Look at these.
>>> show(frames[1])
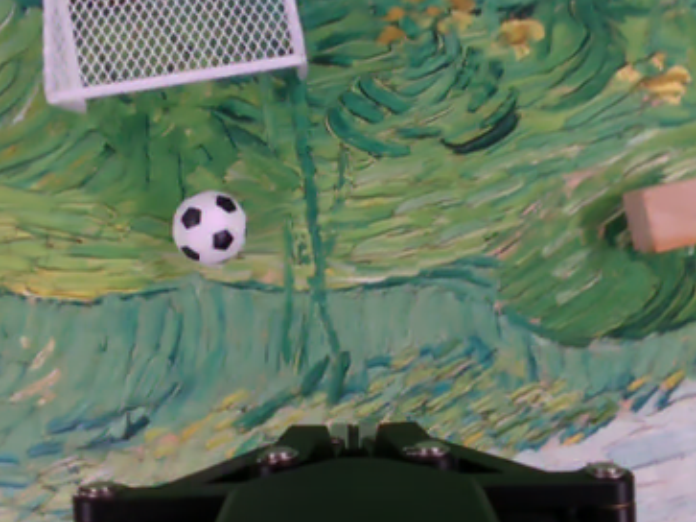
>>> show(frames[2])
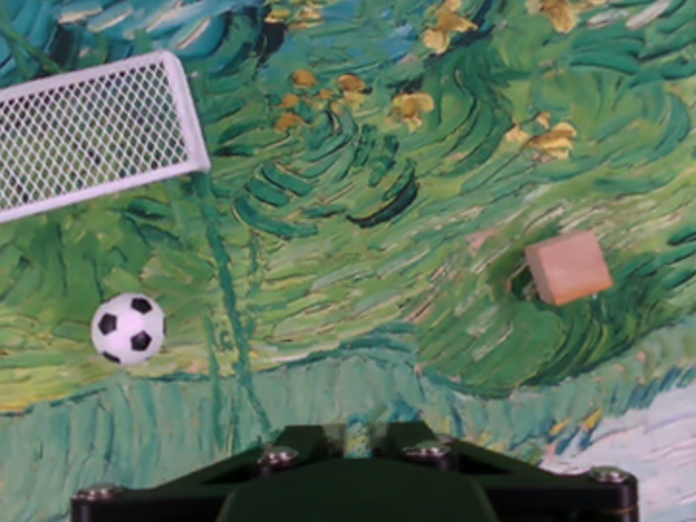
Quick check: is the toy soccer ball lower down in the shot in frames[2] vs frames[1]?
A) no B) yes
B) yes

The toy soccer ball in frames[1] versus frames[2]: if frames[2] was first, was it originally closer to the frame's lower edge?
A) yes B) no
A) yes

